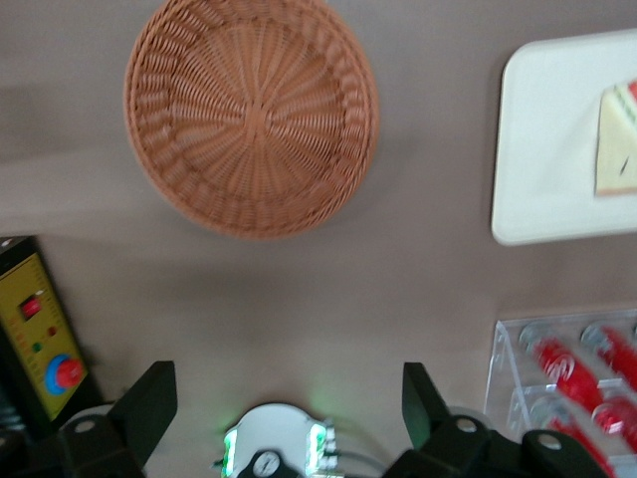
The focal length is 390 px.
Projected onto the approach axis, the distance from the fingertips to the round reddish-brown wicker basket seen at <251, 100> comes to 35 centimeters.
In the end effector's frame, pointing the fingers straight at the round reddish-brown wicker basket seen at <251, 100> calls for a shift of 7 centimeters left and 18 centimeters up.
